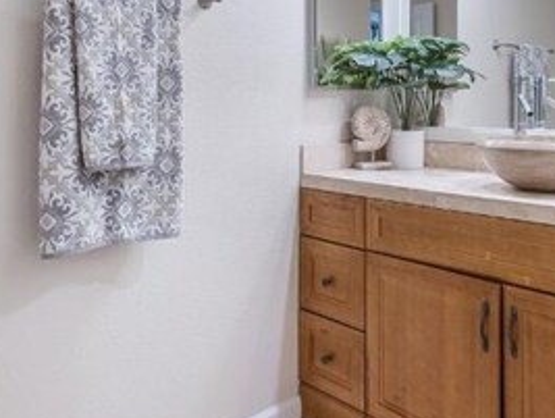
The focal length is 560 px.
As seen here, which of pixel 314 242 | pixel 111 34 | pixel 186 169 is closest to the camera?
pixel 111 34

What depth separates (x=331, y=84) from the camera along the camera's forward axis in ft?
6.65

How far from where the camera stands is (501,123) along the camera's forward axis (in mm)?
2095

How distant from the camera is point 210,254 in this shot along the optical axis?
5.99 ft

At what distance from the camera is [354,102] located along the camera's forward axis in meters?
2.21

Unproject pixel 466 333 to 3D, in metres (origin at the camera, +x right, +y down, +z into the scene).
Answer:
(0.51, 0.32, 1.61)

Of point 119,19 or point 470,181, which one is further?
point 470,181

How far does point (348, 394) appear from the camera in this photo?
78.8 inches

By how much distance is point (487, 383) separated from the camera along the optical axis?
159cm

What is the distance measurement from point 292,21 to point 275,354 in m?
1.16

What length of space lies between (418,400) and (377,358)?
0.56ft

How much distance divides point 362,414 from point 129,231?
3.23 ft

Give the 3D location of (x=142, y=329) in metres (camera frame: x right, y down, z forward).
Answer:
(-0.38, 0.32, 1.71)

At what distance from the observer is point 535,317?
4.78 ft

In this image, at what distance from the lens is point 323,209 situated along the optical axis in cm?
197

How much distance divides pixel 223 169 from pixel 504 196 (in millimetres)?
832

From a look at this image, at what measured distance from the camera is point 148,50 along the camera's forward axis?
4.79ft

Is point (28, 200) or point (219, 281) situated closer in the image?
point (28, 200)

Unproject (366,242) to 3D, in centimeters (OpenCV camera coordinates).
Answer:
(29, 9, 184)

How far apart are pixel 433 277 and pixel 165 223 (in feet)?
2.52

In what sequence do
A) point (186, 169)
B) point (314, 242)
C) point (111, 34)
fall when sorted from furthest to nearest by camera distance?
point (314, 242) → point (186, 169) → point (111, 34)

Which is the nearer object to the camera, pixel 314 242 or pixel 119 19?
pixel 119 19

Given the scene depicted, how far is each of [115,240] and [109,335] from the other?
30 centimetres
